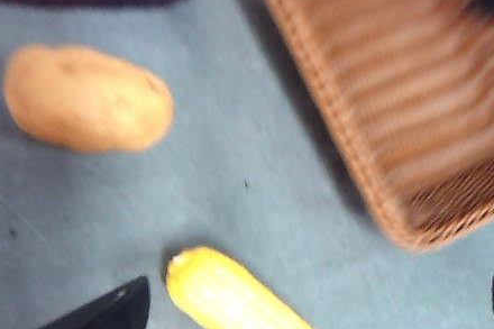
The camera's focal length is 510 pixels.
[request] To move the view from the orange-brown tuber over to the yellow corn cob, should the frame pan left or right?
A. right
B. left
[reply] A
[request] Using screen coordinates where y increases downward, is the dy needed to move a cursor from the orange-brown tuber to the yellow corn cob positive or negative?
A. positive
B. negative
[reply] A
[request] If the wrist camera were rolled a half turn about its viewing axis before the shot, which side of the orange-brown tuber would the yellow corn cob appear on, right or left?
A. right
B. left
[reply] B
